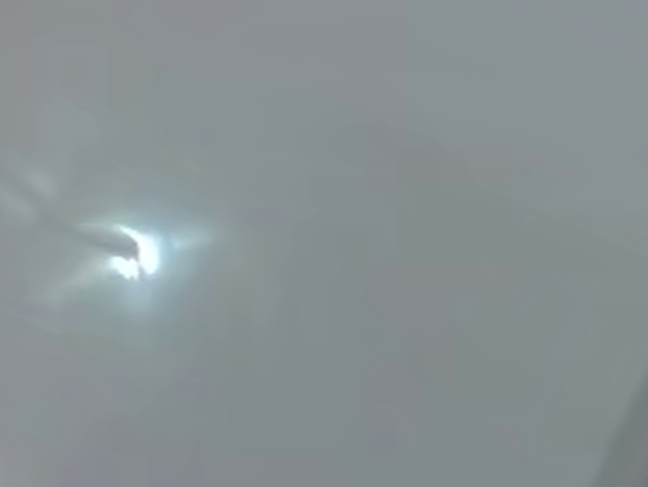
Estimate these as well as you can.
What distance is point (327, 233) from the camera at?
Roughly 13.1 in.
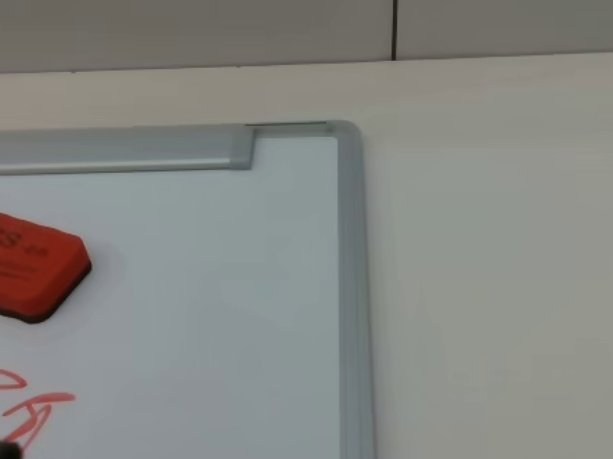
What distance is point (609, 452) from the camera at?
Roughly 16.3 in.
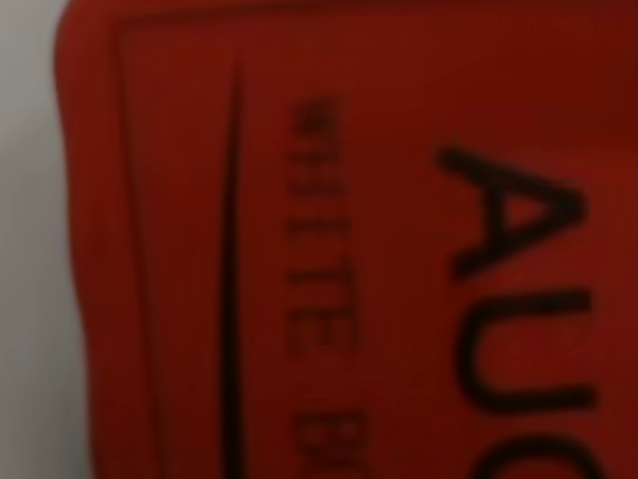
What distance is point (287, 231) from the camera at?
Roughly 5.3 in.
